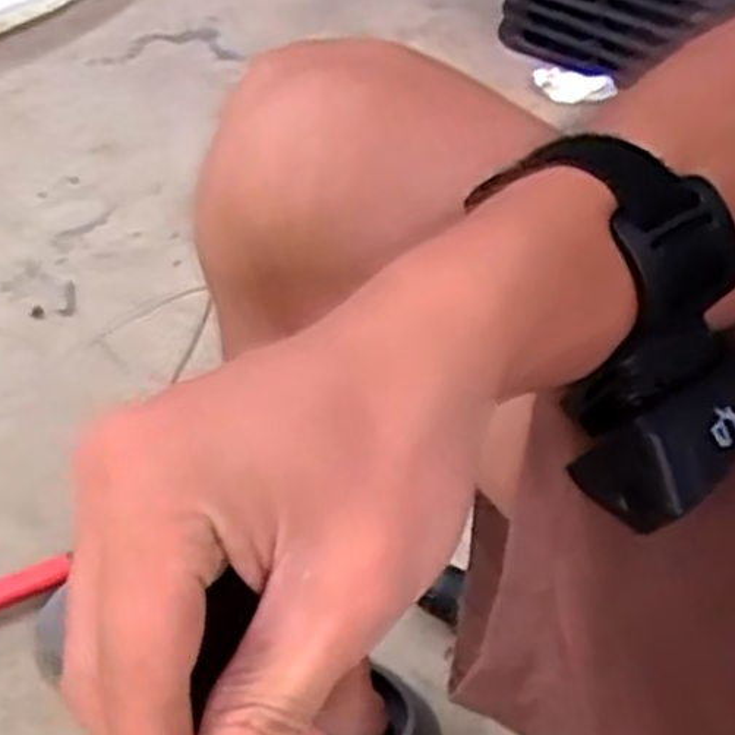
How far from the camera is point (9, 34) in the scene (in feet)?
3.990

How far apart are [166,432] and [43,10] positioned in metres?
1.194

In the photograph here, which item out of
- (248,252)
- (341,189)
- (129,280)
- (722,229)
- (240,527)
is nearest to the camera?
(240,527)

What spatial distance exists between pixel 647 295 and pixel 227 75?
1013 mm

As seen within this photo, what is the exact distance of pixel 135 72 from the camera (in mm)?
1192

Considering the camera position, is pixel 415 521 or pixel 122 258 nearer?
pixel 415 521

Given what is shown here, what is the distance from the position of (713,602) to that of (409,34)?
1090 mm

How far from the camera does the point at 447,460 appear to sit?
0.705 ft

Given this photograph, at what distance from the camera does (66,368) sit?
2.885 feet

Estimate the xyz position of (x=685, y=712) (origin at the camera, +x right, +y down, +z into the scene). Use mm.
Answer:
(103, 112, 339)

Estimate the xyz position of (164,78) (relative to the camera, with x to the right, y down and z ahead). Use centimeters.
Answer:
(-22.7, -32.1, 117.8)

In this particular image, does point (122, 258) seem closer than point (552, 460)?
No

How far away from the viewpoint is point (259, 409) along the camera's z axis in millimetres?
204

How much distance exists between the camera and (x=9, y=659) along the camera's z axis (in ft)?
2.287

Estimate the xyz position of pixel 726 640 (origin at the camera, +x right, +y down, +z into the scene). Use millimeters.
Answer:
(109, 83, 320)

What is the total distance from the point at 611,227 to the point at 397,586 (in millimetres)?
113

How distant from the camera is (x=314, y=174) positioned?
33.3cm

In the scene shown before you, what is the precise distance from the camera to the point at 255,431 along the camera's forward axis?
0.660 ft

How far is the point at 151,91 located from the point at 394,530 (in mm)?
1040

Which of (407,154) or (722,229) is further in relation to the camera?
(407,154)

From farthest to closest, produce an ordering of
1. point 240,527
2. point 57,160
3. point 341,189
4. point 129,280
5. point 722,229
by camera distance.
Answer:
point 57,160 → point 129,280 → point 341,189 → point 722,229 → point 240,527

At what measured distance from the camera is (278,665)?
0.202 meters

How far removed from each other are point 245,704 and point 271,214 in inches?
7.46
